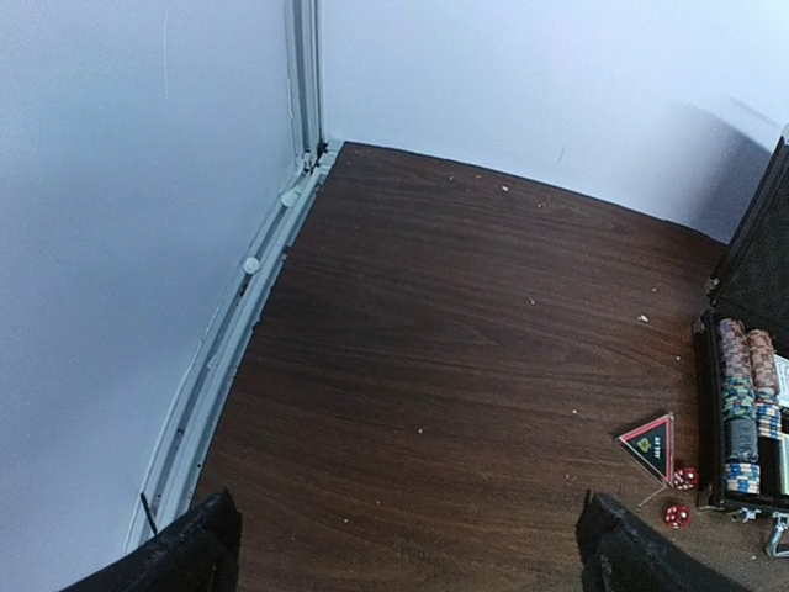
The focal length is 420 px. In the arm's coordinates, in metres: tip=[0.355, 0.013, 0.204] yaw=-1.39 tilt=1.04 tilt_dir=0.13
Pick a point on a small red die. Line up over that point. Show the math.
Small red die: pixel (678, 514)
Going straight down, the gripper lands at: (380, 548)
Error right in the image ~ 0.246 m
Error up in the image ~ 0.005 m
Image right, in the arm's axes = (cos(yaw), sin(yaw)) = (cos(-1.39), sin(-1.39)) = (0.180, -0.984)
Image up, in the arm's axes = (-sin(yaw), cos(yaw)) = (0.984, 0.180)
Move = error right * image right + error up * image up = 0.246 * (0.180, -0.984) + 0.005 * (0.984, 0.180) = (0.049, -0.241) m
Target = tip + move = (0.355, 0.013) + (0.049, -0.241) = (0.404, -0.228) m
Distance to move = sqrt(0.049**2 + (-0.241)**2) = 0.246 m
Lined up already (within 0.02 m)? 0.246 >= 0.02, so no
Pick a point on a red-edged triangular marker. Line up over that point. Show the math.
Red-edged triangular marker: pixel (647, 443)
Going straight down, the gripper lands at: (380, 548)
Error right in the image ~ 0.225 m
Error up in the image ~ 0.072 m
Image right, in the arm's axes = (cos(yaw), sin(yaw)) = (cos(-1.39), sin(-1.39)) = (0.180, -0.984)
Image up, in the arm's axes = (-sin(yaw), cos(yaw)) = (0.984, 0.180)
Move = error right * image right + error up * image up = 0.225 * (0.180, -0.984) + 0.072 * (0.984, 0.180) = (0.111, -0.208) m
Target = tip + move = (0.355, 0.013) + (0.111, -0.208) = (0.466, -0.195) m
Distance to move = sqrt(0.111**2 + (-0.208)**2) = 0.236 m
Lined up already (within 0.02 m)? 0.236 >= 0.02, so no
